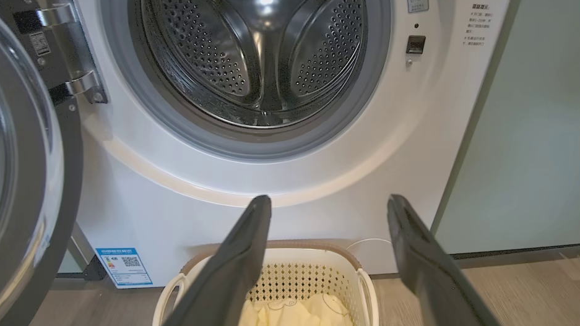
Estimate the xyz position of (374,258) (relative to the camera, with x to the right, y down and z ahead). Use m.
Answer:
(0.163, 0.185, 0.575)

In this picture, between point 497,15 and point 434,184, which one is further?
point 434,184

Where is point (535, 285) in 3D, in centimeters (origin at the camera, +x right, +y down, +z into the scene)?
(53.7, 27.2, 59.8)

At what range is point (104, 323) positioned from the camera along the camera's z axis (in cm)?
60.7

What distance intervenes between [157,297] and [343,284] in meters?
0.379

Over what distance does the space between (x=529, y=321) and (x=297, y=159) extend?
0.562 m

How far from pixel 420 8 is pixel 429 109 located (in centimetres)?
12.6

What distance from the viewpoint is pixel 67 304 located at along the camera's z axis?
2.120 feet

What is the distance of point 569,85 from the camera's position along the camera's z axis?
1.204 feet

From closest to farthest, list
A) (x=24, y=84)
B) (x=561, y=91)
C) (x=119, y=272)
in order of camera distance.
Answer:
(x=24, y=84) → (x=561, y=91) → (x=119, y=272)

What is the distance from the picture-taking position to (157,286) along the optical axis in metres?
0.620

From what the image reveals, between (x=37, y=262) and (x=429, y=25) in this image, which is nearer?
(x=37, y=262)

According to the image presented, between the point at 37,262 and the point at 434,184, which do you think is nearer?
the point at 37,262

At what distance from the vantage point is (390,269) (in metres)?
0.602

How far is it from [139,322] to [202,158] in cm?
37.0

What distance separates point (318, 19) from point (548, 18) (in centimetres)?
40.9

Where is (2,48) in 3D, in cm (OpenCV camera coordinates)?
(-19.4, -7.8, 21.8)

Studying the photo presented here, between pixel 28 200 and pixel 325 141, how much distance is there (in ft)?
1.058

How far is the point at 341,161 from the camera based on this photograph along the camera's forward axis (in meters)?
0.458

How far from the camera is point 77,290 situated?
67.1 cm

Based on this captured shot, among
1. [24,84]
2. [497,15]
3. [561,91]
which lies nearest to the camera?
[24,84]

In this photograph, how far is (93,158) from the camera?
439 mm

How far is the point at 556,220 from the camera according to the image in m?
0.532
